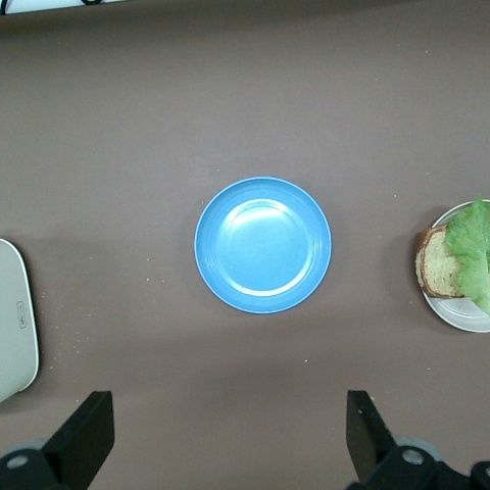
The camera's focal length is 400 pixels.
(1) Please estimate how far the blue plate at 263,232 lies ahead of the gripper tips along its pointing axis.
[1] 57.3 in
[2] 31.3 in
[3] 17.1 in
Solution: 3
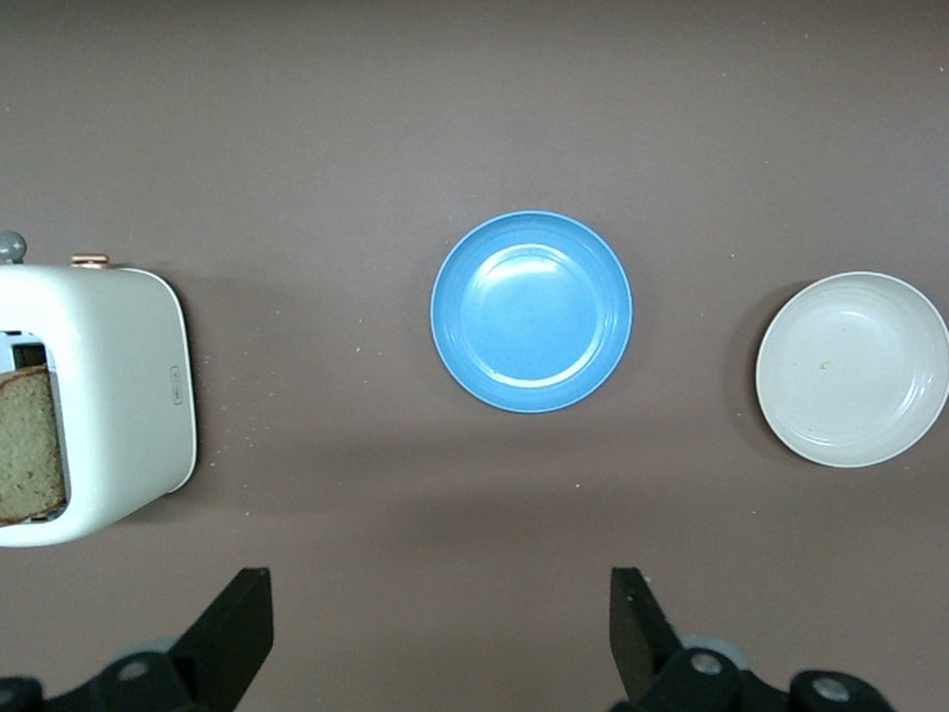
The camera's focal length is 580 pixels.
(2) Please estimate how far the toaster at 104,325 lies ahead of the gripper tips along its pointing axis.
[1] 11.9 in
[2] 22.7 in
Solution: 1
